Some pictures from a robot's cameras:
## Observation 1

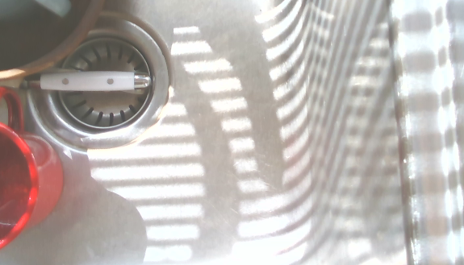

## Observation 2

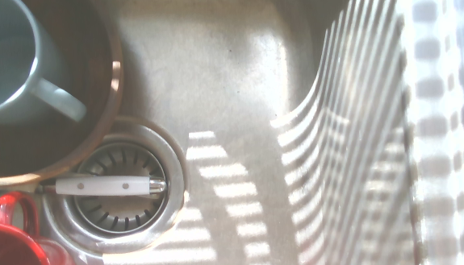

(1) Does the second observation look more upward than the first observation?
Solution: yes
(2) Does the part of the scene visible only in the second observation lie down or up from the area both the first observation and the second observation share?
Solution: up
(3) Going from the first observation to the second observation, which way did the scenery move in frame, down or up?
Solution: down
